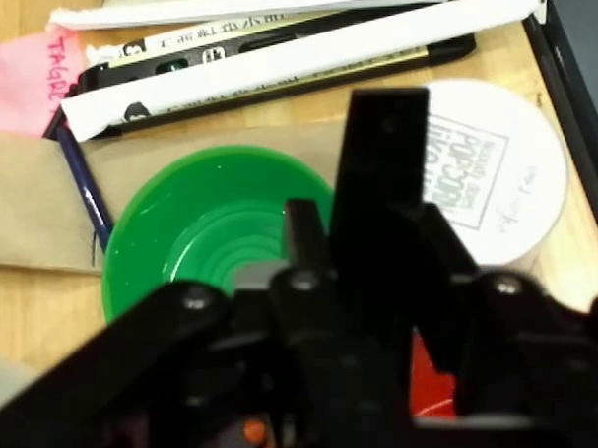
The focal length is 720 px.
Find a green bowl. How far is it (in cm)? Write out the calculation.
Pixel: (198, 226)
Edges: (102, 293), (300, 161)
Size in pixels = sqrt((300 - 102)^2 + (293 - 161)^2) = 238 px
Physical size ≈ 11.0 cm
Distance from the camera = focal length * physical size / size in pixels = 720 * 11.0 / 238 = 33.3 cm
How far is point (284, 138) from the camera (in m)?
0.39
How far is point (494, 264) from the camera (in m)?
0.26
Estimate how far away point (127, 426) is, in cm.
9.4
